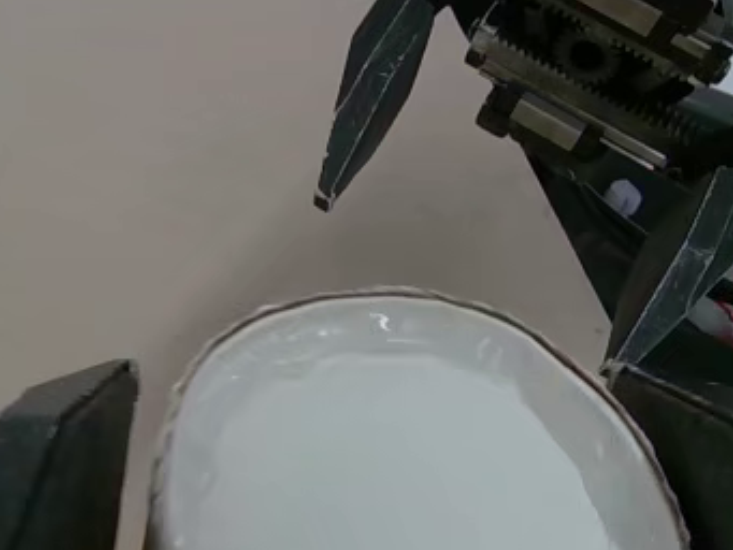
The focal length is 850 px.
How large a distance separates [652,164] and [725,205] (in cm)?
3.1

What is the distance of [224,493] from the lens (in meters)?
0.078

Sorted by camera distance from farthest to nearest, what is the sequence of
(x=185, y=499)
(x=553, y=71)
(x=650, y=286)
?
(x=553, y=71)
(x=650, y=286)
(x=185, y=499)

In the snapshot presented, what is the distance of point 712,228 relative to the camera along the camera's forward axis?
0.180 m

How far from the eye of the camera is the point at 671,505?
0.080 metres

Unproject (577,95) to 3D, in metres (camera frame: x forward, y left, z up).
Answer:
(0.221, -0.052, 0.045)

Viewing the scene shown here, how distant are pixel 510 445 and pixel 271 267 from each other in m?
0.276

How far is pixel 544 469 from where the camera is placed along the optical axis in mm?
85

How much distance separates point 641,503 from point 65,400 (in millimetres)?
56

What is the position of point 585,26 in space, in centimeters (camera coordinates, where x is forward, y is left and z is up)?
(21.3, -5.2, 5.9)

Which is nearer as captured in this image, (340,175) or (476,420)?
(476,420)

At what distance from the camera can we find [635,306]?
0.178m

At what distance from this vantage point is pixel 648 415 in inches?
3.61

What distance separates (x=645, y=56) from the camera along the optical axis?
0.210 m

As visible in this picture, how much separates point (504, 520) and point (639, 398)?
2.3 centimetres

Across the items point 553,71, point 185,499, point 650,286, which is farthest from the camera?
point 553,71

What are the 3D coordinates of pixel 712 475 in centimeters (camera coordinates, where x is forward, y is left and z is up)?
(8.0, -3.2, -1.9)

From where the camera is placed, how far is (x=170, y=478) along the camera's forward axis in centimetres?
7.8

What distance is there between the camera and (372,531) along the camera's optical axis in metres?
0.079

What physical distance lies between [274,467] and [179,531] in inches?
0.48

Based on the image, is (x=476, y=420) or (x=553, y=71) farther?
(x=553, y=71)

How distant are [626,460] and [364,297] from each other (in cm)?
3.5
